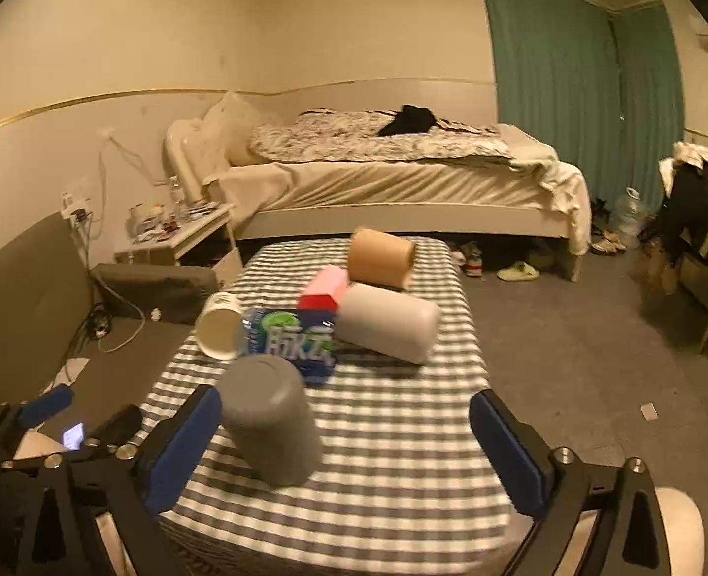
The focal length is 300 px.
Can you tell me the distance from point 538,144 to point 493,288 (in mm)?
810

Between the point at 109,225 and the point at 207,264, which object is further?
the point at 207,264

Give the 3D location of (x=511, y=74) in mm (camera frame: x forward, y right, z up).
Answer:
(2010, 1460, 1983)

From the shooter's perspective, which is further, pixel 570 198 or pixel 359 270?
pixel 570 198

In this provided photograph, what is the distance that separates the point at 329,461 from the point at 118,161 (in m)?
1.439

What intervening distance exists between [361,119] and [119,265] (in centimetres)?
161.2

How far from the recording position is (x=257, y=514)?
0.185 metres

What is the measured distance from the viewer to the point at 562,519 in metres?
0.041

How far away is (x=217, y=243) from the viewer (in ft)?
4.570

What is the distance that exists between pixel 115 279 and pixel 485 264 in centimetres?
168.1

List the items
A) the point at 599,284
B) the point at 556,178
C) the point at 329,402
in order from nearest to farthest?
the point at 329,402 < the point at 556,178 < the point at 599,284

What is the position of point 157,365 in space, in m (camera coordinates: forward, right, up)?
(0.632, -0.493, -0.191)

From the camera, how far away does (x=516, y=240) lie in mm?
1638

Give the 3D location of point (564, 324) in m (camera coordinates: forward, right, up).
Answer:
(1.072, 0.908, -0.144)

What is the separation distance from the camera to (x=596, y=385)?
770 mm

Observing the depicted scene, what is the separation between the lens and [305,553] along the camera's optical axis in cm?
15.7

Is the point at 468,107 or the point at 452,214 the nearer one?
the point at 452,214

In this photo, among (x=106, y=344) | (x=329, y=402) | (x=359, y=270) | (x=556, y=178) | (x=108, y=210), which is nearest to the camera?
(x=329, y=402)

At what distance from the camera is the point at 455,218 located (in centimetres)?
129.8

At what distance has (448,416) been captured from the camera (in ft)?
0.845

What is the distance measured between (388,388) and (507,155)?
1.213 meters

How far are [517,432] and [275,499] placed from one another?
21.0 cm

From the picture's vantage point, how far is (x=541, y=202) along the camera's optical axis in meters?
1.181
